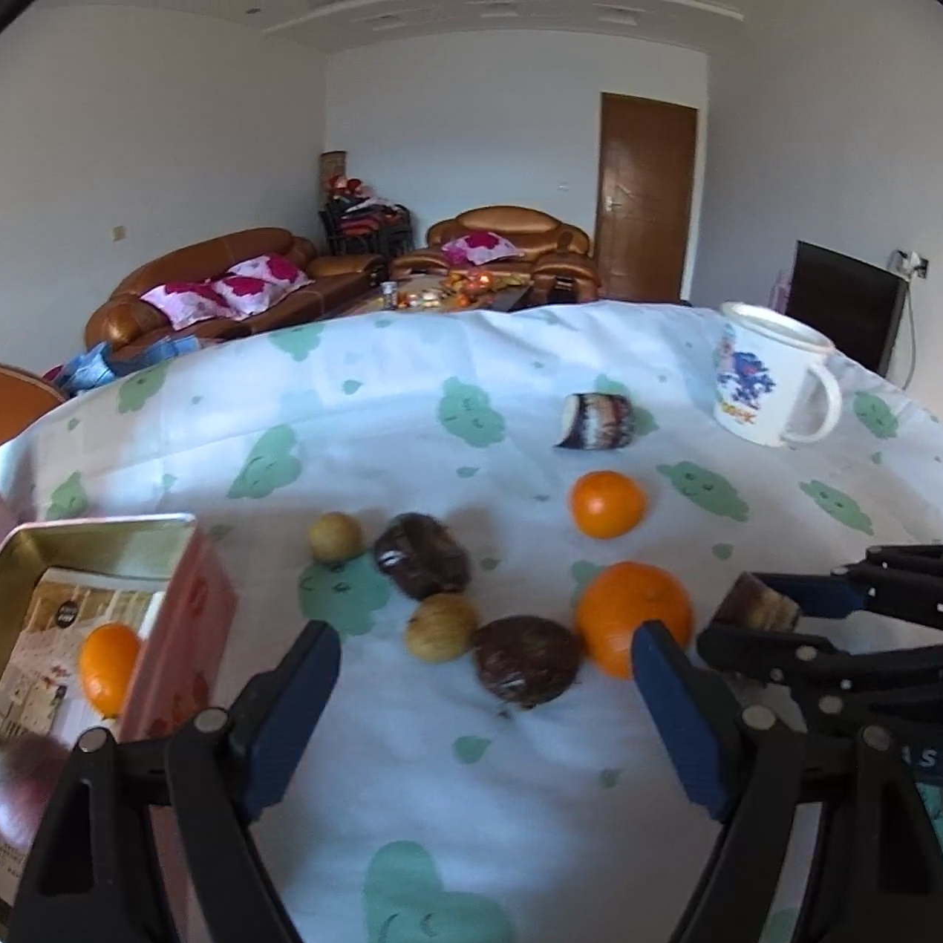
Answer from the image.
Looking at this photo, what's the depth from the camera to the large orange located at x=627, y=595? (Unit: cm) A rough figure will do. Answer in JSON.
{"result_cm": 16}
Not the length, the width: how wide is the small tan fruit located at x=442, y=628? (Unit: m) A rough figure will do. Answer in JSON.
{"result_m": 0.02}
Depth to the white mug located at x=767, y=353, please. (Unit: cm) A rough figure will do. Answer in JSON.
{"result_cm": 27}
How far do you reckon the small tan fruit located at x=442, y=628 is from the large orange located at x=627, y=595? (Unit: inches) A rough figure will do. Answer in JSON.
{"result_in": 3}
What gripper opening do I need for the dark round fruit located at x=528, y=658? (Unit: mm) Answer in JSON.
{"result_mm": 38}
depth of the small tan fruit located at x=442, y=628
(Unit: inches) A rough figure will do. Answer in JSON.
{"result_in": 6}
